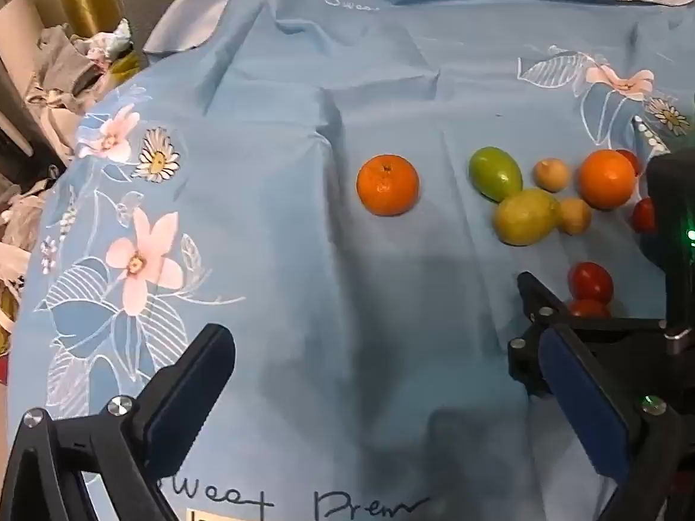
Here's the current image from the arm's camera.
(1) Someone behind the camera is looking at the orange seen at <388, 181>. Which way should they turn their head to see the tomato seen at <591, 281>, left or right?
Solution: right
(2) For an observer opposite the camera and looking at it, does the orange seen at <388, 181> appear to the left of the tomato seen at <591, 281>?
Solution: no
